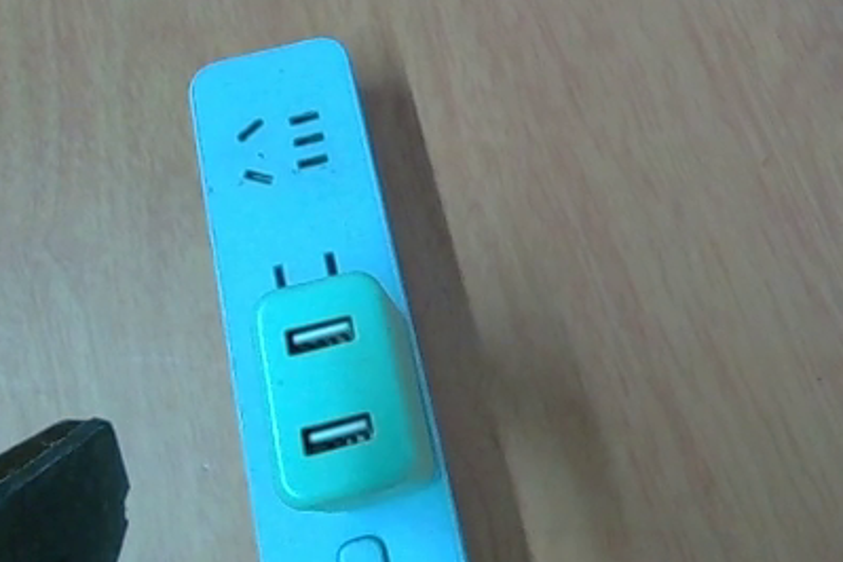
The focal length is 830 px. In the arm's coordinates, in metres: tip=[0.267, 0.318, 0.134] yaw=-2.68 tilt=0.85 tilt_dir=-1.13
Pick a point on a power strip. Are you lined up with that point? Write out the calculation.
Power strip: at (282, 138)
Spot straight below the gripper: (491, 496)
Gap right in the picture: about -0.056 m
Gap up in the picture: about 0.086 m
Picture right, in the arm's axes = (cos(yaw), sin(yaw)) = (cos(-2.68), sin(-2.68)) = (-0.895, -0.445)
Picture up, in the arm's axes = (-sin(yaw), cos(yaw)) = (0.445, -0.895)
Move = gap right * picture right + gap up * picture up = -0.056 * (-0.895, -0.445) + 0.086 * (0.445, -0.895) = (0.088, -0.052) m
Goal = tip + move = (0.267, 0.318) + (0.088, -0.052) = (0.355, 0.266) m
Distance to move = sqrt(0.088^2 + (-0.052)^2) = 0.102 m
Lined up (within 0.02 m)? 0.102 >= 0.02, so no
